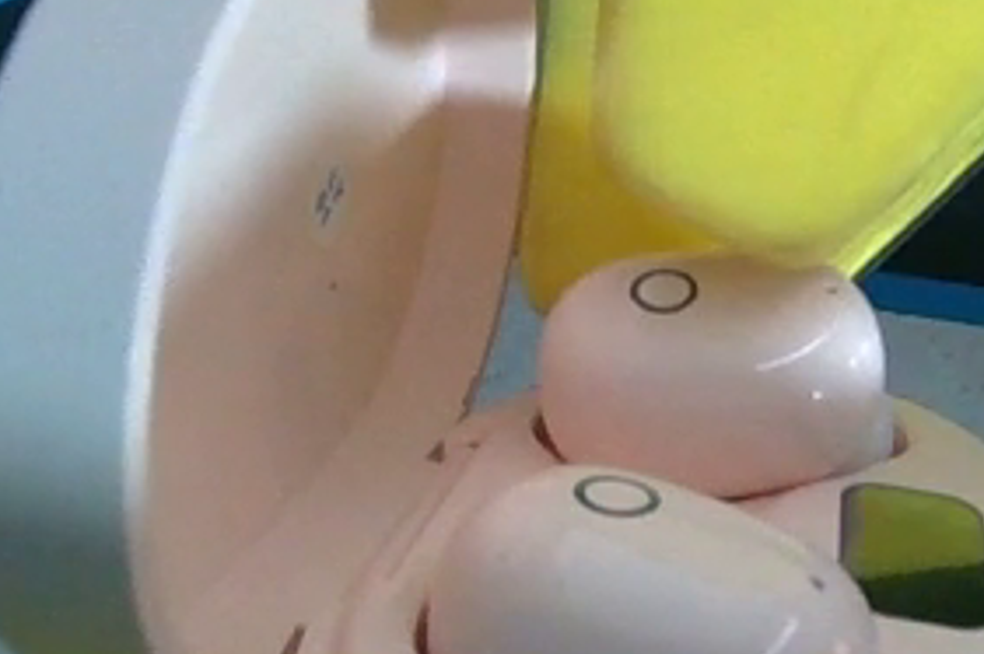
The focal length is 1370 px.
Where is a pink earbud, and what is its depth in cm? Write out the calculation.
Location: (723, 375)
Opposite edges: (541, 377), (884, 377)
Span in pixels = 884 − 541 = 343 px
True span ≈ 2.1 cm
Distance from the camera = focal length × true span ÷ span in pixels = 1370 × 2.1 ÷ 343 = 8.4 cm
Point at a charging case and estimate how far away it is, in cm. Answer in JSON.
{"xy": [243, 194], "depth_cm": 6.9}
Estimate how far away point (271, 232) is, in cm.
7.3
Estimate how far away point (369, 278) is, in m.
0.09
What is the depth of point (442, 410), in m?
0.09
